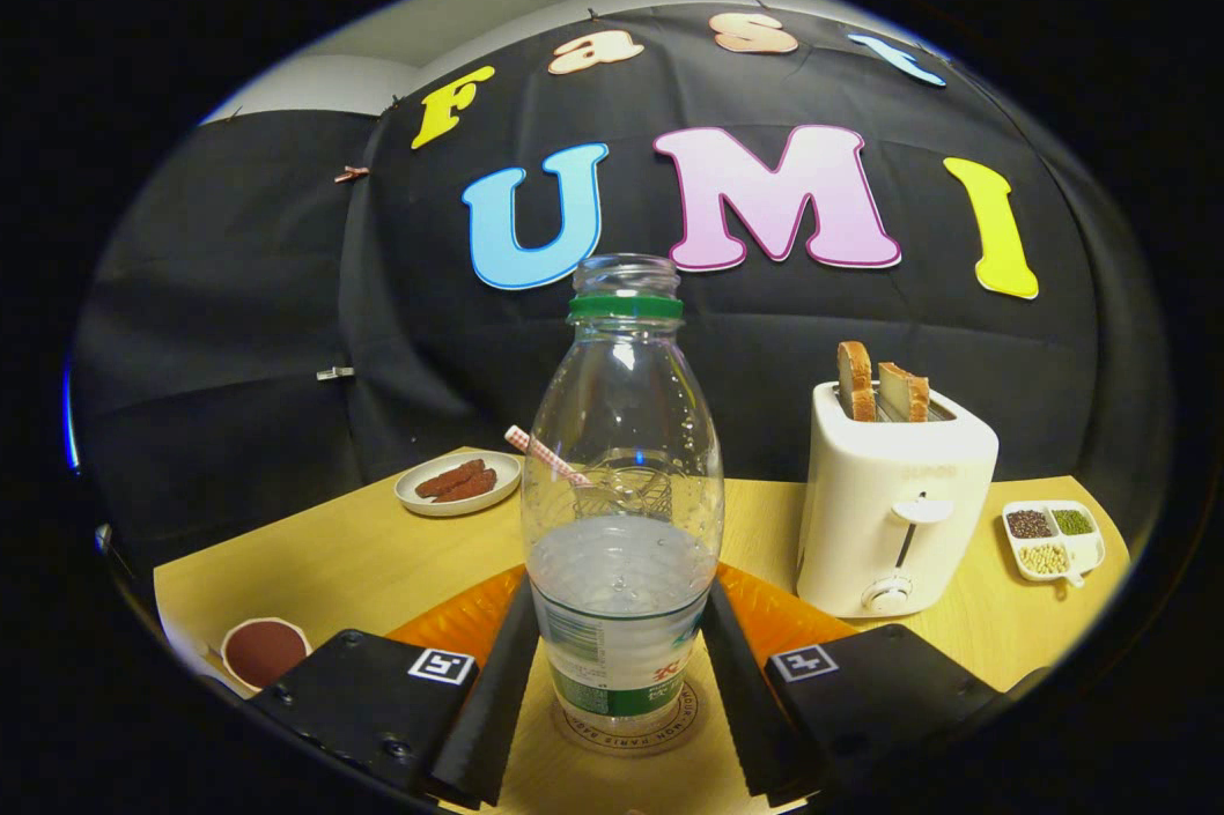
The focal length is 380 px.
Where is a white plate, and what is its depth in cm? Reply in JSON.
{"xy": [498, 460], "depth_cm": 57.9}
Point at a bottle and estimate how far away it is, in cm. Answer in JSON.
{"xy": [620, 521], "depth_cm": 9.2}
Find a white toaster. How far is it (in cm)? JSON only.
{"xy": [898, 472], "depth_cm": 15.5}
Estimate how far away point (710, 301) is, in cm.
49.5
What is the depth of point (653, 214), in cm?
49.4
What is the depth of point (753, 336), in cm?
48.5
